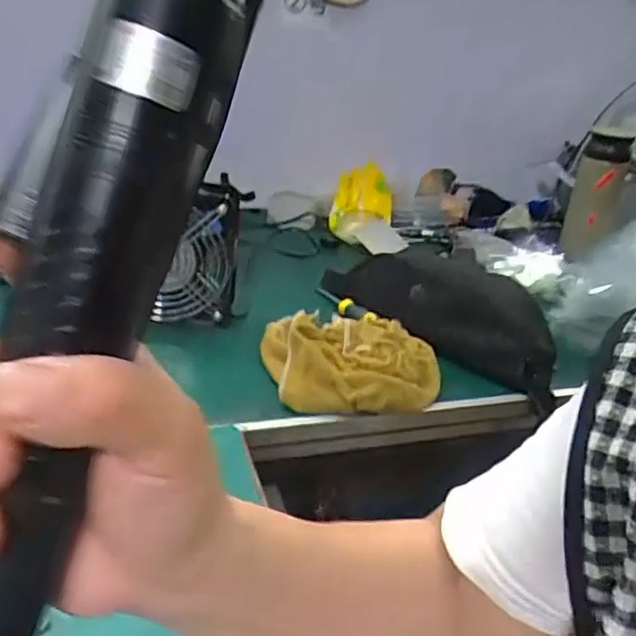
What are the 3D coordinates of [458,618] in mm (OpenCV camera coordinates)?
(66, 142, 293)

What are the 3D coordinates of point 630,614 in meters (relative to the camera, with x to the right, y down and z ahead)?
(0.117, 0.111, 0.233)

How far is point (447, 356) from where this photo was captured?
2.198 feet

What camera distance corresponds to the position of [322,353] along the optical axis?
22.96 inches

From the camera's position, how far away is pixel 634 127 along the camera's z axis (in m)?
0.97

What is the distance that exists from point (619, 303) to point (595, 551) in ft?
1.75

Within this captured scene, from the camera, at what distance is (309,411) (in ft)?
1.83

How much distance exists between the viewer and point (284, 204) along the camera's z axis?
1.07 meters

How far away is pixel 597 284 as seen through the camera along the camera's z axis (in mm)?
720

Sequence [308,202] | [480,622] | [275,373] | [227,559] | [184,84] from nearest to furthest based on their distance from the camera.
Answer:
[184,84] < [227,559] < [480,622] < [275,373] < [308,202]

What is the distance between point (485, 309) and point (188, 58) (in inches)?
24.17

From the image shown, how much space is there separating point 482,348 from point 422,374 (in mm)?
117

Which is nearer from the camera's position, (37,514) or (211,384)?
(37,514)

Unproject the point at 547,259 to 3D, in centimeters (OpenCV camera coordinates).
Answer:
(30.7, -7.8, 82.7)

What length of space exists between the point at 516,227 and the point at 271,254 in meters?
0.41

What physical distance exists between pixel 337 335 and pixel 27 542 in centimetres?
45.3

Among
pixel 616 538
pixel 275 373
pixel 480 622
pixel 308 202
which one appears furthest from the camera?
pixel 308 202

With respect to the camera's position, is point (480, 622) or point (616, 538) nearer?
point (616, 538)

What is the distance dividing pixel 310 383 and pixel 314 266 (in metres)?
0.34

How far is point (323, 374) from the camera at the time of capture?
0.56m

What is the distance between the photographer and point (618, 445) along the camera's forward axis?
0.24 meters

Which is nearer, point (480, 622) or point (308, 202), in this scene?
point (480, 622)

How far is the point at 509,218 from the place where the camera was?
1.04m
